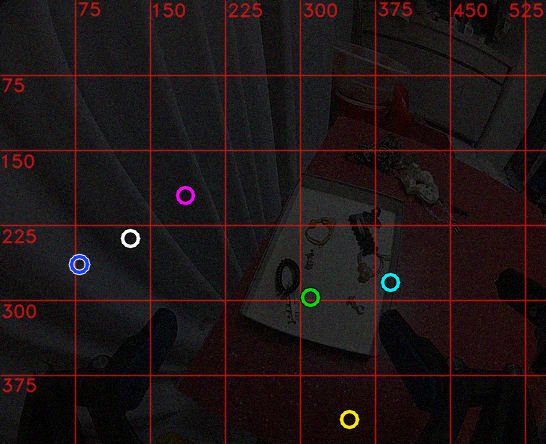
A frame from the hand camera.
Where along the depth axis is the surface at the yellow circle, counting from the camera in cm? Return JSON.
{"value_cm": 24.6}
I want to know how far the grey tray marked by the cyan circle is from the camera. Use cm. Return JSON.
{"value_cm": 34.4}
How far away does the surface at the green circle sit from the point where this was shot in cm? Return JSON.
{"value_cm": 35.8}
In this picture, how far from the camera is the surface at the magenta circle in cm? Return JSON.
{"value_cm": 44.6}
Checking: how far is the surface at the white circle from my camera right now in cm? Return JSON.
{"value_cm": 39.0}
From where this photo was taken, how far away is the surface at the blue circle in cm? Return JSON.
{"value_cm": 28.6}
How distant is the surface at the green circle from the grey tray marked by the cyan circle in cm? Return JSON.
{"value_cm": 13.2}
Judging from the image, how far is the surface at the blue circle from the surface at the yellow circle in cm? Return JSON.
{"value_cm": 46.6}
